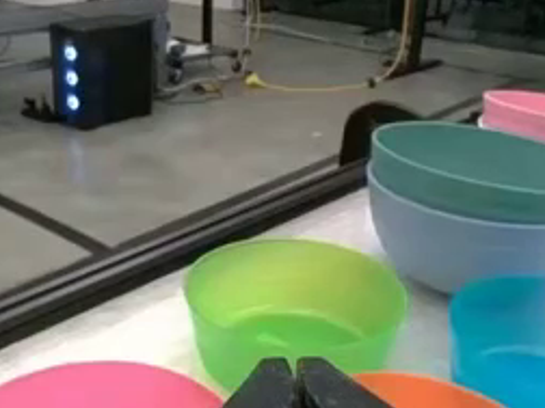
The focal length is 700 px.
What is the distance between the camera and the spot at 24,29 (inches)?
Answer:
108
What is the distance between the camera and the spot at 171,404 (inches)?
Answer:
11
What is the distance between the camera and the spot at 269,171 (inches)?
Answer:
101
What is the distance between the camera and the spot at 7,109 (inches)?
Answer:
122
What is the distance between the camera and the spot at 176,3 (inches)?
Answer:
165
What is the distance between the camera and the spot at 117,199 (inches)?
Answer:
90
